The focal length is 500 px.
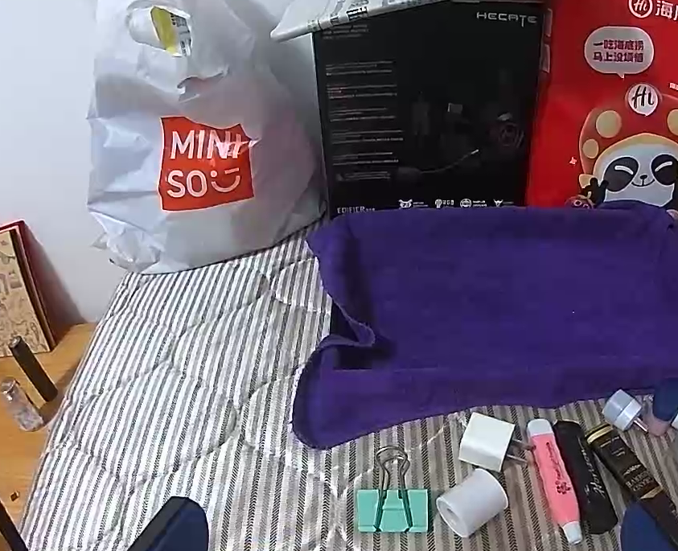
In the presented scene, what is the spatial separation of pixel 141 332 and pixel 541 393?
34.6cm

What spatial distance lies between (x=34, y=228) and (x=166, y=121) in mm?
416

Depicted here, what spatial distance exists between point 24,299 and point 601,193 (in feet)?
2.640

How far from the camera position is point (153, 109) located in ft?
1.302

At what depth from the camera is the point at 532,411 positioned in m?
0.309

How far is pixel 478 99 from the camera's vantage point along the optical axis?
439mm

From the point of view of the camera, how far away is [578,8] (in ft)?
1.167

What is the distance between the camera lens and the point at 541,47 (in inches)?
15.76

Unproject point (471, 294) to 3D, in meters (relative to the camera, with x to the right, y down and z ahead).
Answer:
(0.112, 0.015, 0.409)

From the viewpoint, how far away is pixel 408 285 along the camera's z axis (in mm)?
426

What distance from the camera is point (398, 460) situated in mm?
296

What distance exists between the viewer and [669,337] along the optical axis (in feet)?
1.118

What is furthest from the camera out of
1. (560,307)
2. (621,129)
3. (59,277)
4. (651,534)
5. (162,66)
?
(59,277)

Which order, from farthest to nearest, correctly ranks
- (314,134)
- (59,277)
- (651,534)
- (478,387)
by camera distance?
(59,277) > (314,134) > (478,387) > (651,534)

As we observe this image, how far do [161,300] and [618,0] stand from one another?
1.687 feet

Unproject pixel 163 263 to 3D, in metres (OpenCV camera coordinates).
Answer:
(-0.182, -0.017, 0.490)

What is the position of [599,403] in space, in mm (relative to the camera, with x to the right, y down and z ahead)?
(184, 87, 305)

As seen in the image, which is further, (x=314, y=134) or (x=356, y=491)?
(x=314, y=134)

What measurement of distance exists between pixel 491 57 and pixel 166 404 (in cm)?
40.9

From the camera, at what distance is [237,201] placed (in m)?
0.441

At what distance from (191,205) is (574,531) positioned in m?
0.395

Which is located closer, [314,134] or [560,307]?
[560,307]

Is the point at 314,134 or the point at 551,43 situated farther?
the point at 314,134
